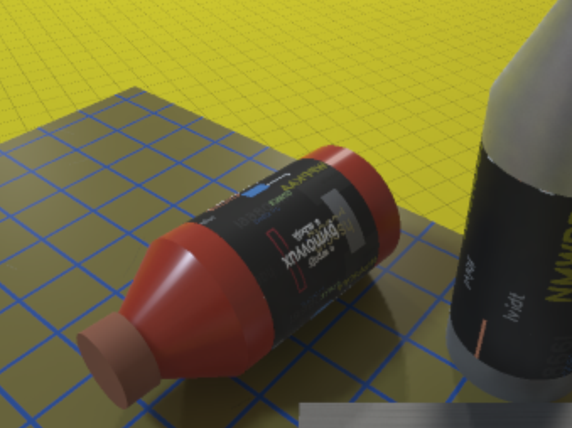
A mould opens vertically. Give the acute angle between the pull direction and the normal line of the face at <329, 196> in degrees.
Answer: Approximately 26°.
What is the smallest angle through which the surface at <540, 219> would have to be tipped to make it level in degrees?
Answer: Approximately 90°.
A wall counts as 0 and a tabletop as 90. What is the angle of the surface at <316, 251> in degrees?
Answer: Approximately 35°.
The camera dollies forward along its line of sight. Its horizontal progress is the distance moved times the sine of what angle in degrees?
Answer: Approximately 51°.
